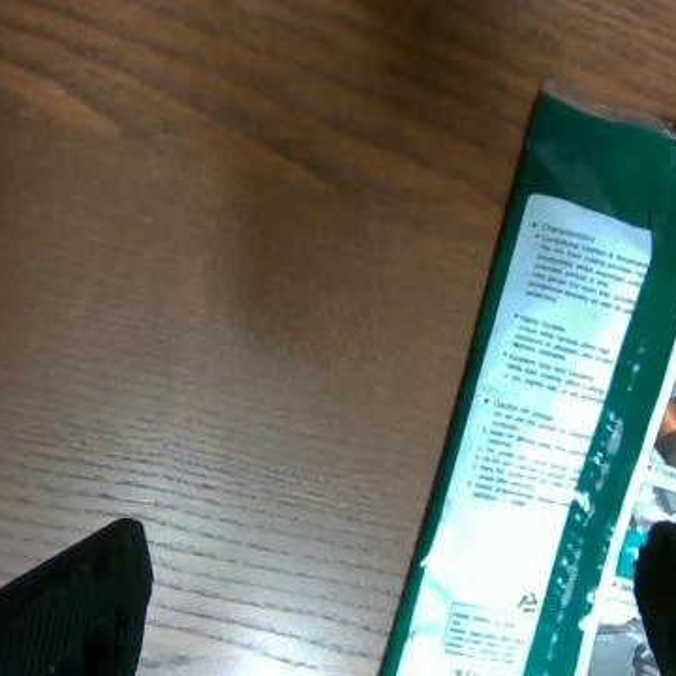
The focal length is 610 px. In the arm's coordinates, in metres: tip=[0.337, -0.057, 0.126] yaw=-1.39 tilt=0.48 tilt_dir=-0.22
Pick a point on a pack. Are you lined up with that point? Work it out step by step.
Pack: pixel (658, 273)
Going straight down, the gripper lands at: (316, 420)
Gap right in the picture ≈ 0.128 m
Gap up in the picture ≈ 0.057 m
Picture right, in the arm's axes = (cos(yaw), sin(yaw)) = (cos(-1.39), sin(-1.39)) = (0.180, -0.984)
Picture up, in the arm's axes = (-sin(yaw), cos(yaw)) = (0.984, 0.180)
Move = gap right × picture right + gap up × picture up = 0.128 × (0.180, -0.984) + 0.057 × (0.984, 0.180) = (0.079, -0.116) m
Target = tip + move = (0.337, -0.057) + (0.079, -0.116) = (0.416, -0.173) m
Distance to move = √(0.079² + (-0.116)²) = 0.140 m
Lined up (within 0.02 m)? 0.140 ≥ 0.02, so no
